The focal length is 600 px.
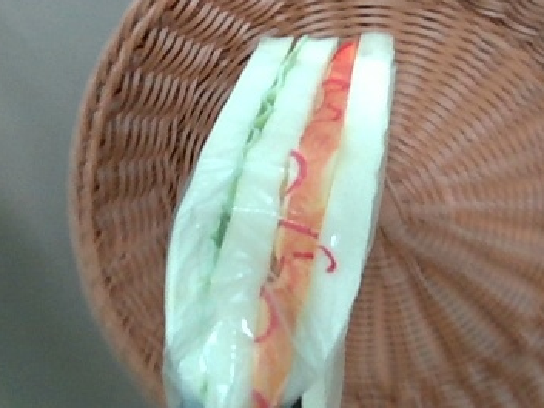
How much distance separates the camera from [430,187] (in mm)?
303

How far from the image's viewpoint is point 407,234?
31.1 centimetres

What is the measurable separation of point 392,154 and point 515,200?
0.218 ft

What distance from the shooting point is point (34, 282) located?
1.234 feet

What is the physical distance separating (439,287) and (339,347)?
0.190m

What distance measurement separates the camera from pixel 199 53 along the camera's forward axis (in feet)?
1.005

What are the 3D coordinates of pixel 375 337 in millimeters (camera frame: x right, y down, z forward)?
(57, 73, 326)

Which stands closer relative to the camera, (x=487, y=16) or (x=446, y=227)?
(x=487, y=16)

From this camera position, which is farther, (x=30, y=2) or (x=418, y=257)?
(x=30, y=2)

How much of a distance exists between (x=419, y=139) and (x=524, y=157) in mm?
52

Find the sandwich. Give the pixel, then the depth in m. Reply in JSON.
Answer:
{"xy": [288, 236], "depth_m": 0.145}

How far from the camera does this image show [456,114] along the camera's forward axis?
11.57 inches

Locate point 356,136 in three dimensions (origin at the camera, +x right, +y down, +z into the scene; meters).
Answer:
(0.023, -0.019, 0.163)

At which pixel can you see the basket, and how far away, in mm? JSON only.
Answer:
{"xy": [523, 174], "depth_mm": 294}

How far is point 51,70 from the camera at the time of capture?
1.137ft

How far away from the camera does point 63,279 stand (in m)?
0.372

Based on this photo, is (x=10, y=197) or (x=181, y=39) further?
(x=10, y=197)

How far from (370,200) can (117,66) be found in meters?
0.173

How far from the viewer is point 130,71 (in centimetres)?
28.9
